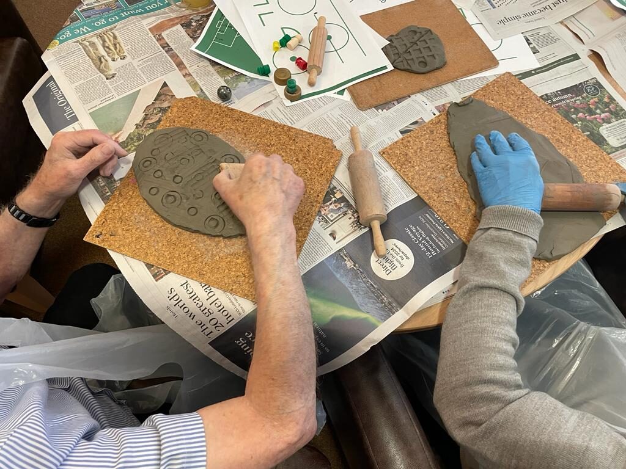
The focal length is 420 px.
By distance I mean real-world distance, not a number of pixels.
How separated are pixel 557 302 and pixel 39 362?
42.3 inches

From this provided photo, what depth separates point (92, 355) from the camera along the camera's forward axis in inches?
30.1

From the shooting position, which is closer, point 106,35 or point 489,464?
point 489,464

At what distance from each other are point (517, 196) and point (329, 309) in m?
0.41

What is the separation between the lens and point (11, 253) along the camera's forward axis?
2.77 feet

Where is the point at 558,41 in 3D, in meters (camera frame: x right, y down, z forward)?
(0.63, -0.50, 1.08)

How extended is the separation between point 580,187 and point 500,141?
0.58 ft

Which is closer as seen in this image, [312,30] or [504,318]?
[504,318]

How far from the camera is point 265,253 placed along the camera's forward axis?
2.40ft

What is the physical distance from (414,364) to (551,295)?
0.37 m

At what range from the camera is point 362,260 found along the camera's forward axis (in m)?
0.81

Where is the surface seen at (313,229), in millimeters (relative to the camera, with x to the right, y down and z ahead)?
(1, -10, 841)

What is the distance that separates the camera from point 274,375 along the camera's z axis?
0.64 meters

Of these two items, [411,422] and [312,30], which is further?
[312,30]

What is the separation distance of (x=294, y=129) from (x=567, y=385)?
0.75 meters

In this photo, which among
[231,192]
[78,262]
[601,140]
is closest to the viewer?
[231,192]

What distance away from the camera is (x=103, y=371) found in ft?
2.50

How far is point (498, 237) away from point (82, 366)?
78cm

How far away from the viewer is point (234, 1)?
1.10 m

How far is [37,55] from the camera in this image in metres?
1.42

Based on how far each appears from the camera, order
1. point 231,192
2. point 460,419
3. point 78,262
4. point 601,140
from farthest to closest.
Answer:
1. point 78,262
2. point 601,140
3. point 231,192
4. point 460,419

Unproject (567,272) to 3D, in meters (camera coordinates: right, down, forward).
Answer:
(0.63, 0.09, 1.04)

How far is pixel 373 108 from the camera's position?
3.23 feet
